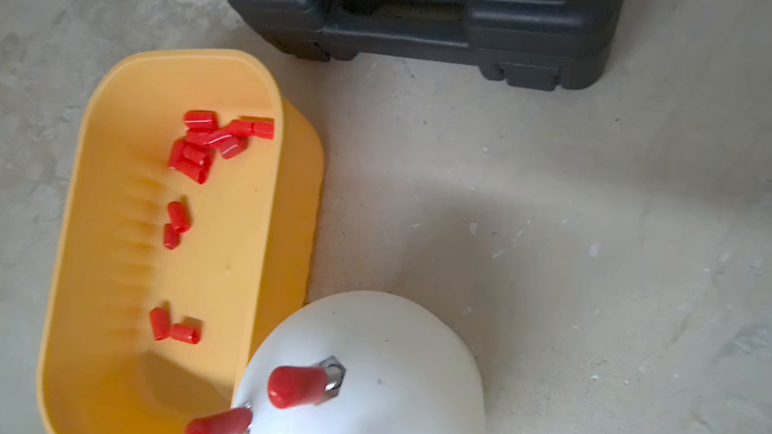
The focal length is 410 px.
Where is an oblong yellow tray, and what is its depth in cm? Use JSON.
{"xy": [64, 285], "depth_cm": 27.5}
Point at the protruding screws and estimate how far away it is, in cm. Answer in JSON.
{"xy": [332, 376], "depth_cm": 15.2}
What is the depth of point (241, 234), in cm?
30.6
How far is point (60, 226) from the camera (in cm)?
37.3
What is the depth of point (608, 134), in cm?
23.8
